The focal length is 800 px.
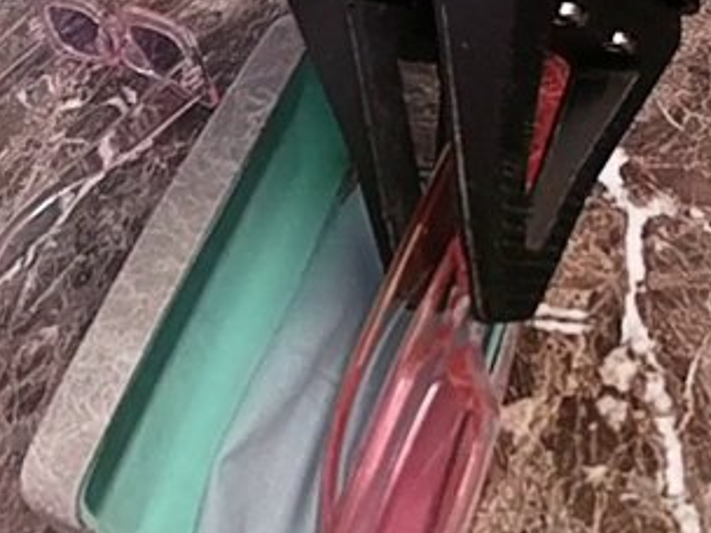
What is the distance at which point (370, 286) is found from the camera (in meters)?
0.24

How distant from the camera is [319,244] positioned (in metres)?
0.25

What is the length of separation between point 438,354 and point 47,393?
171mm

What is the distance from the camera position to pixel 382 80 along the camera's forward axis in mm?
167

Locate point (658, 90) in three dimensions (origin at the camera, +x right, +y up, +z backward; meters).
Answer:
(0.118, 0.069, -0.293)

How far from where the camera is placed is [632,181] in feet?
0.88

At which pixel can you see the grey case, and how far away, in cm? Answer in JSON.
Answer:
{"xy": [97, 412], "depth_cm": 15.4}

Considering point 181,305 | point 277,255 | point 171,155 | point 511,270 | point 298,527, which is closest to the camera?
point 511,270

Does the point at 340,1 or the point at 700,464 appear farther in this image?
the point at 700,464

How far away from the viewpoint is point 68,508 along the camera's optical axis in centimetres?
14.5

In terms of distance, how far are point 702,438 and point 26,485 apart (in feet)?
0.56

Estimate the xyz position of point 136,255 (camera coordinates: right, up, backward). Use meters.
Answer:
(-0.050, 0.002, -0.179)

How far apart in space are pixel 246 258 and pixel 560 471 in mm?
110

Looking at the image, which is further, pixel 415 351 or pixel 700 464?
pixel 700 464

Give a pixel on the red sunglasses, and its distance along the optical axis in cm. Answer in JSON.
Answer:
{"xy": [401, 471], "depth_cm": 15.9}

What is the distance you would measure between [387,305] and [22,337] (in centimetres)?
18.7

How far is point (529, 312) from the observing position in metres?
0.16

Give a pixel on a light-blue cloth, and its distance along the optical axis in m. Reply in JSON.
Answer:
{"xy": [260, 494], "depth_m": 0.213}

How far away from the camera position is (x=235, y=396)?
0.721ft

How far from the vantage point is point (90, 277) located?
306 millimetres
